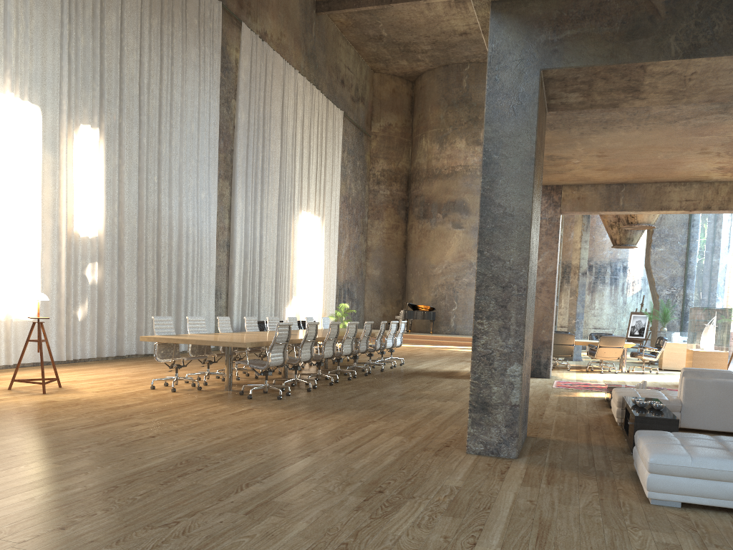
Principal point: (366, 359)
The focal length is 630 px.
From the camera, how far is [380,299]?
93.1ft

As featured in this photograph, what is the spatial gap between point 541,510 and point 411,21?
22568 mm

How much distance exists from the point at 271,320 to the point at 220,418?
5672 millimetres

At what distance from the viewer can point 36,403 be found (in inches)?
286

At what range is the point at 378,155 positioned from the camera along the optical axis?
1093 inches

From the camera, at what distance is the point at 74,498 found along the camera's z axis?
3.88 metres

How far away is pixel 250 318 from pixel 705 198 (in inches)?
342

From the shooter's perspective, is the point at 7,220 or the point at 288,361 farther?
the point at 7,220

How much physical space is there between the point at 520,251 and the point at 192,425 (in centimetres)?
358

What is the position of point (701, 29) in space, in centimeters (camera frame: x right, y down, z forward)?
(256, -252, 480)

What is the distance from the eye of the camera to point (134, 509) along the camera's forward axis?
3.72 meters

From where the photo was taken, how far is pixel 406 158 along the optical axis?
28548 millimetres

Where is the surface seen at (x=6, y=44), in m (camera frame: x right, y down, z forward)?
(-5.71, -5.01, 9.97)

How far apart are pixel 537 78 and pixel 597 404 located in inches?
210

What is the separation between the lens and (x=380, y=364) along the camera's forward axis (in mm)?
13028

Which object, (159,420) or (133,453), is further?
(159,420)

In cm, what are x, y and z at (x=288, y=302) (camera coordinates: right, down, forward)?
(-253, -185, 2028)

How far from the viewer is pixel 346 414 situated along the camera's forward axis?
7.40 meters

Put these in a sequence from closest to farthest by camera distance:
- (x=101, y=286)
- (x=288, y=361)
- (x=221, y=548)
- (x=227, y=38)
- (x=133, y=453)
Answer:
(x=221, y=548), (x=133, y=453), (x=288, y=361), (x=101, y=286), (x=227, y=38)

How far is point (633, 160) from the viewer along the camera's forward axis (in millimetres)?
10324

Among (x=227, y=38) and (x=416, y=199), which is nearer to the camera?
(x=227, y=38)

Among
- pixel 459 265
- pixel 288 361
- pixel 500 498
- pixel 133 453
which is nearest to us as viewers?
pixel 500 498

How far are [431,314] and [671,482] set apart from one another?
71.4ft
